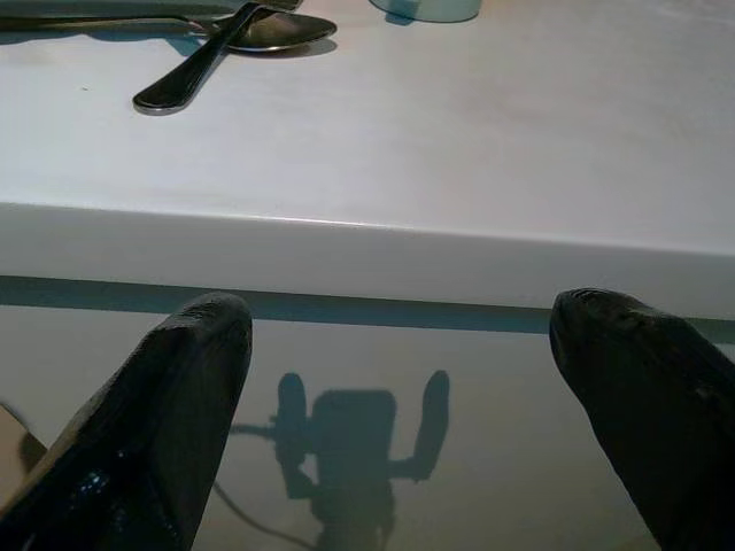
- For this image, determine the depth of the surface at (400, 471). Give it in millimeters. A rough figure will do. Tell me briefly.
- The surface at (400, 471) sits about 332 mm away.
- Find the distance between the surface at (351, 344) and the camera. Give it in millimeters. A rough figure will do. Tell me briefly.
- About 221 mm from the camera.
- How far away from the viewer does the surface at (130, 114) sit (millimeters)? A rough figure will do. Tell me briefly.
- Depth: 186 mm.
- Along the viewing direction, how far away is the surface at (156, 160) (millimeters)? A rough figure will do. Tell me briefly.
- The surface at (156, 160) sits about 165 mm away.
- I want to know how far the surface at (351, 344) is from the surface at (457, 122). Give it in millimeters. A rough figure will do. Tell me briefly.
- roughly 113 mm
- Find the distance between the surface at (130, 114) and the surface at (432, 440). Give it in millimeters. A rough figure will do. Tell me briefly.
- Estimated: 244 mm.
